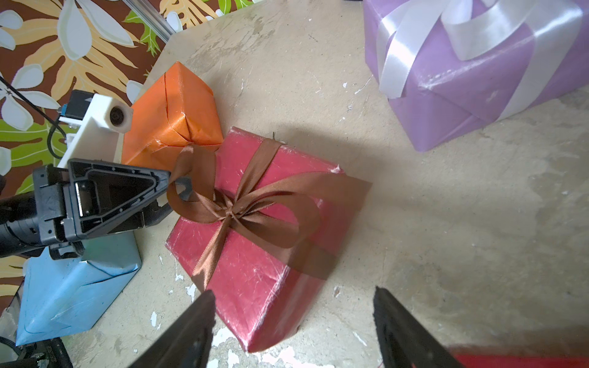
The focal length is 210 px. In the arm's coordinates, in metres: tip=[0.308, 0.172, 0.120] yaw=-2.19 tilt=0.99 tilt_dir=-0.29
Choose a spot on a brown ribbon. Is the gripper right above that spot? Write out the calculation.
Brown ribbon: at (281, 236)
Where the gripper would land: (348, 297)
Offset right in the picture: about -0.023 m
Offset up in the picture: about 0.034 m
Picture right, in the arm's axes = (cos(yaw), sin(yaw)) = (cos(-2.19), sin(-2.19)) = (-0.580, -0.814)
Picture up, in the arm's axes = (-sin(yaw), cos(yaw)) = (0.814, -0.580)
Move = offset right * picture right + offset up * picture up = -0.023 * (-0.580, -0.814) + 0.034 * (0.814, -0.580) = (0.041, -0.001) m
Goal = tip + move = (0.308, 0.172) + (0.041, -0.001) = (0.349, 0.171) m
Length of the move = sqrt(0.041^2 + (-0.001)^2) = 0.041 m
Lined up (within 0.02 m)? 0.041 >= 0.02, so no
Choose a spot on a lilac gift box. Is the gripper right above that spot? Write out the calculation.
Lilac gift box: at (457, 95)
Where the gripper would land: (348, 297)
Offset right in the picture: about 0.101 m
Offset up in the picture: about 0.115 m
Picture right, in the arm's axes = (cos(yaw), sin(yaw)) = (cos(-2.19), sin(-2.19)) = (-0.580, -0.814)
Picture up, in the arm's axes = (-sin(yaw), cos(yaw)) = (0.814, -0.580)
Move = offset right * picture right + offset up * picture up = 0.101 * (-0.580, -0.814) + 0.115 * (0.814, -0.580) = (0.035, -0.149) m
Goal = tip + move = (0.308, 0.172) + (0.035, -0.149) = (0.343, 0.023) m
Length of the move = sqrt(0.035^2 + (-0.149)^2) = 0.153 m
Lined up (within 0.02 m)? 0.153 >= 0.02, so no
